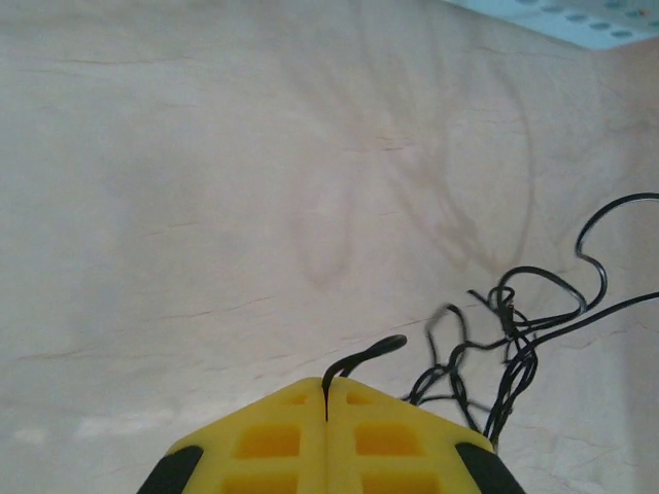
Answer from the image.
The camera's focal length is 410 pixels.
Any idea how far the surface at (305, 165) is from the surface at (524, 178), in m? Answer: approximately 0.116 m
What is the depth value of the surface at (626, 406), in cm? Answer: approximately 26.1 cm
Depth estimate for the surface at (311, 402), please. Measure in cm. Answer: approximately 7.7 cm
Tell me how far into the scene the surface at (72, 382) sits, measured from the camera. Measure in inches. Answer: approximately 5.5 in
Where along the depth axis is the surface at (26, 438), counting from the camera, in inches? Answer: approximately 5.4 in
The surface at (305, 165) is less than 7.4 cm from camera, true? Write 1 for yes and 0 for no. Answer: 0
